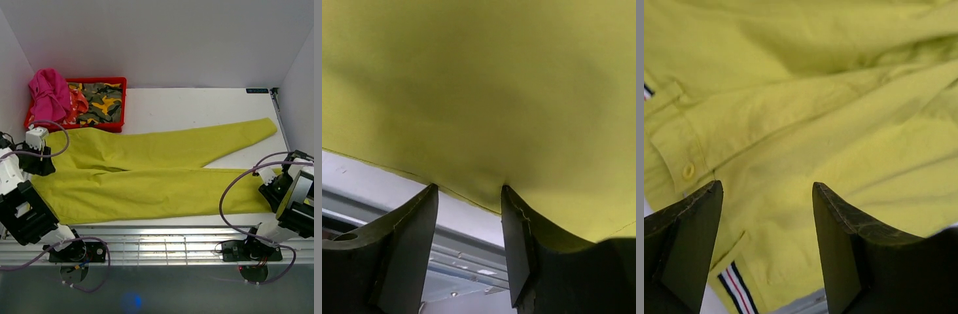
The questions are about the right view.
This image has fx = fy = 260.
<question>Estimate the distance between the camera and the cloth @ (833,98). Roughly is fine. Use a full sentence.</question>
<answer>By my estimate, the cloth @ (833,98) is 24 centimeters from the camera.</answer>
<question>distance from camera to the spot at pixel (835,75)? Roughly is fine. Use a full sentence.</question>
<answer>In camera coordinates, the spot at pixel (835,75) has a depth of 24 centimeters.</answer>
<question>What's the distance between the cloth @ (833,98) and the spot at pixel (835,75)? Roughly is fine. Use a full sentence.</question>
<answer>The cloth @ (833,98) and the spot at pixel (835,75) sit about 2 centimeters from each other.</answer>
